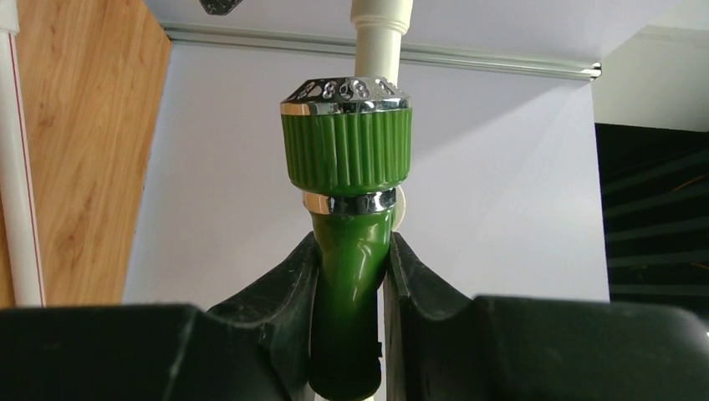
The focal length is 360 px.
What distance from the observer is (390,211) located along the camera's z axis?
0.376 feet

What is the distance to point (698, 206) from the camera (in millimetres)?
1703

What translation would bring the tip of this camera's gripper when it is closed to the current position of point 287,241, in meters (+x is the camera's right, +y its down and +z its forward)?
(-0.117, 0.066, 0.544)

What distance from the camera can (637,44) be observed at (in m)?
1.100

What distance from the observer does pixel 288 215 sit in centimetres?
70.5

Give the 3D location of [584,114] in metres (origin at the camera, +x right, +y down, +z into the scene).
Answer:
(0.531, -0.190, 0.807)

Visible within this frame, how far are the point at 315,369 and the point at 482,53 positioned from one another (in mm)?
828

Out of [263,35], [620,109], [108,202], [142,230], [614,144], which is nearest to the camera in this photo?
[108,202]

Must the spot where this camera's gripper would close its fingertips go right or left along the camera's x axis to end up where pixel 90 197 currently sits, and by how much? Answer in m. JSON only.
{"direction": "left", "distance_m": 0.379}

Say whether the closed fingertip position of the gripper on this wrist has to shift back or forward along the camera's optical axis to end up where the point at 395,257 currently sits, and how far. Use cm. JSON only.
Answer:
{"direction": "back", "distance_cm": 3.7}

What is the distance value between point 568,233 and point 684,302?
1574mm

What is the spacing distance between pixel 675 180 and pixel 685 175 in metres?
0.045

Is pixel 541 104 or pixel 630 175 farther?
pixel 630 175

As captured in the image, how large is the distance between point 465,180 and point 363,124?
0.690m

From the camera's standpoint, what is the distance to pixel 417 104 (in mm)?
781

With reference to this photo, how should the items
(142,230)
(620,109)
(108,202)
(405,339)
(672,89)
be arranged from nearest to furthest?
(405,339) < (108,202) < (142,230) < (672,89) < (620,109)

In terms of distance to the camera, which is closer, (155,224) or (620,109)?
(155,224)

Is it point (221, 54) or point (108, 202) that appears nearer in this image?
point (108, 202)

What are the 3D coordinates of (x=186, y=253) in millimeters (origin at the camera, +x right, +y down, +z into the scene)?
(-311, 104, 674)

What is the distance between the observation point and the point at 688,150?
5.821 ft

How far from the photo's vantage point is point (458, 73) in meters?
0.806

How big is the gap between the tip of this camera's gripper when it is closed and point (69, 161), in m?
0.501

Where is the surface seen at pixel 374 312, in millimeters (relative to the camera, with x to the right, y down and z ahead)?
(8, 37, 116)

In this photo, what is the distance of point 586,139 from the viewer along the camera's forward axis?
0.793 metres

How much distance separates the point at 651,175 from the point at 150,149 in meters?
2.360

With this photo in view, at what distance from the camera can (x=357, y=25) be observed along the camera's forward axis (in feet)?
0.615

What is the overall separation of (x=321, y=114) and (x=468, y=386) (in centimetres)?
7.7
